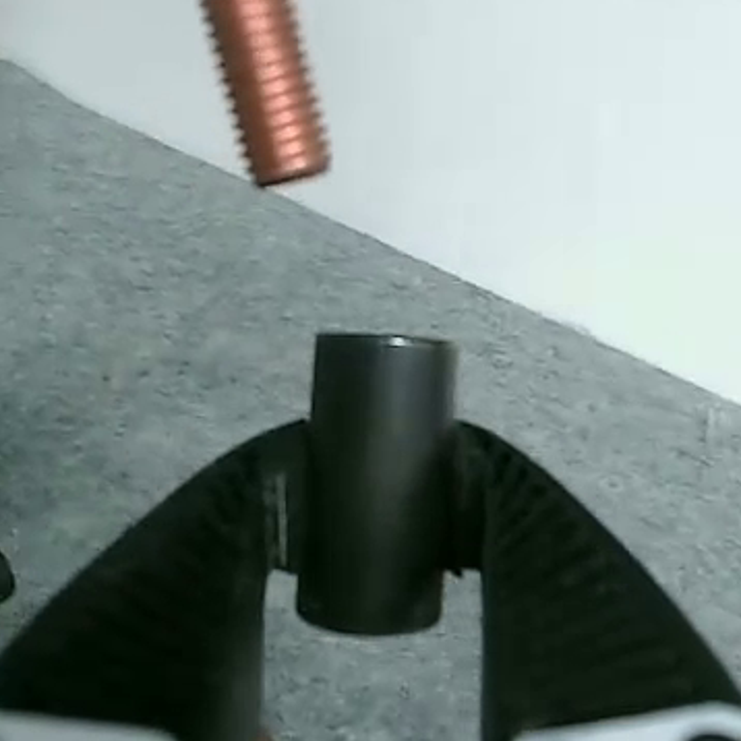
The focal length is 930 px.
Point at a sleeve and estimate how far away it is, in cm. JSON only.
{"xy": [383, 417], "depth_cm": 10.3}
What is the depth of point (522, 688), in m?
0.082
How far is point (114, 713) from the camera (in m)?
0.075
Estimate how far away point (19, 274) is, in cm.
43.0
